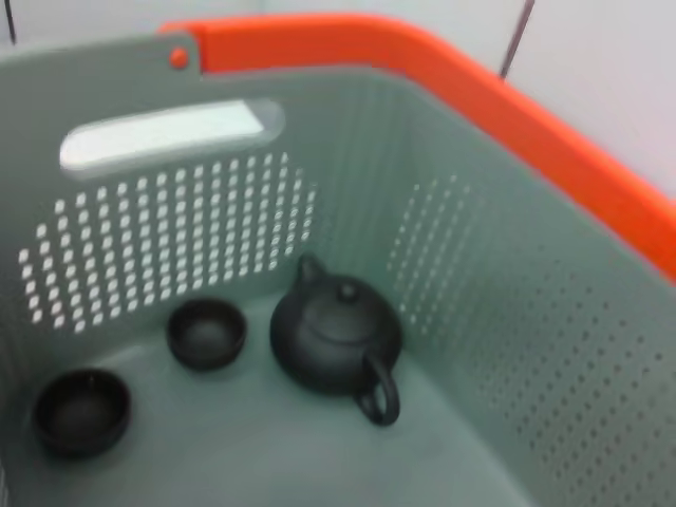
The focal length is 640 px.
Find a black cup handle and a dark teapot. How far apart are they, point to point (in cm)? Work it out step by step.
Black cup handle: at (367, 401), depth ~ 38.1 cm
Dark teapot: at (334, 327), depth ~ 37.0 cm
Difference in the image plane ~ 4.9 cm
Depth difference = 38.1 - 37.0 = 1.1 cm
Distance = sqrt(difference in the image plane**2 + depth difference**2) = sqrt(4.9**2 + 1.1**2) = 5.0 cm
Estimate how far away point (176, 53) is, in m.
0.294
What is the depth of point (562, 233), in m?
0.296
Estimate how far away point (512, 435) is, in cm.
36.0
